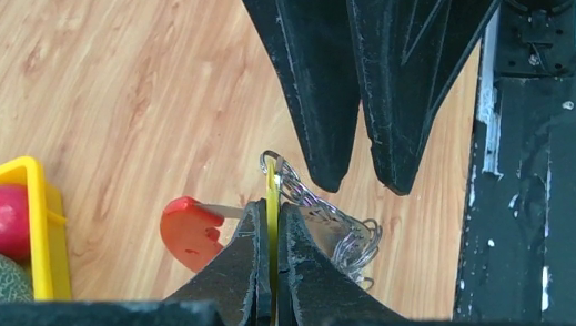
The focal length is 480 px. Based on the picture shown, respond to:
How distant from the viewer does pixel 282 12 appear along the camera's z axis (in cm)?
13.9

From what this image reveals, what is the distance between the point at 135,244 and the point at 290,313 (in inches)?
17.27

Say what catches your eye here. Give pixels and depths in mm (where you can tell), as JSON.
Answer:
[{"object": "yellow key", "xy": [271, 206], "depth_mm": 130}, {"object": "keyring", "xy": [345, 233]}]

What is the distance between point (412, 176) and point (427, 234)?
30.4 centimetres

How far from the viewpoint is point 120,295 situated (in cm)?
46.5

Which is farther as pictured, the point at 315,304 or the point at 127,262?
the point at 127,262

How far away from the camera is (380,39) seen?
0.13m

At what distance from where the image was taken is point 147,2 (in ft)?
2.05

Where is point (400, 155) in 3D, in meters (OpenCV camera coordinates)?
(0.031, -0.002, 0.136)

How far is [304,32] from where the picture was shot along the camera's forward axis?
0.14 metres

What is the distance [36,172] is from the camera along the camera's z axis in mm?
471

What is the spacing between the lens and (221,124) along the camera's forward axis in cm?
52.1

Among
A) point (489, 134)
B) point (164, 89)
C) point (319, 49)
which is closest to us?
point (319, 49)

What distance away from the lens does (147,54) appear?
0.59 metres

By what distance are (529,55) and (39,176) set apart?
49.5 cm

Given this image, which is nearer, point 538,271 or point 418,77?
point 418,77

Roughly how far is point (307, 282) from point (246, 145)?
41.6cm

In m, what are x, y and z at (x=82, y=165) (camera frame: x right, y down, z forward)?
(-0.234, 0.003, 0.540)
